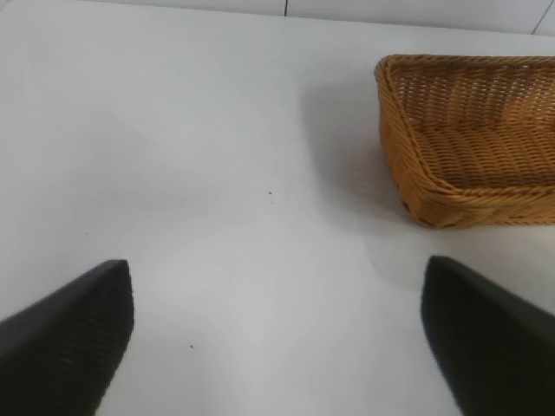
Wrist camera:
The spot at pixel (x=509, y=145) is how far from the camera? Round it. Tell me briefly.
Around 0.51 meters.
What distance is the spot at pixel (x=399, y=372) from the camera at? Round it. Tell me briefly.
Roughly 0.35 meters.
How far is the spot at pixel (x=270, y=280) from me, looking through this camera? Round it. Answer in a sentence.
That's 0.39 meters.
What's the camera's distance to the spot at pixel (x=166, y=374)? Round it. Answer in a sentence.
It's about 0.33 meters away.
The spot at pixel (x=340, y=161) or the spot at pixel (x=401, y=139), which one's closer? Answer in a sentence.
The spot at pixel (x=401, y=139) is closer to the camera.
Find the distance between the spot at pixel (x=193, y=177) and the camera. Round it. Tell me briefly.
About 0.45 meters.
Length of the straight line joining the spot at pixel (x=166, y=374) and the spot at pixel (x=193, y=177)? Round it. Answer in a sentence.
It comes to 0.19 meters.
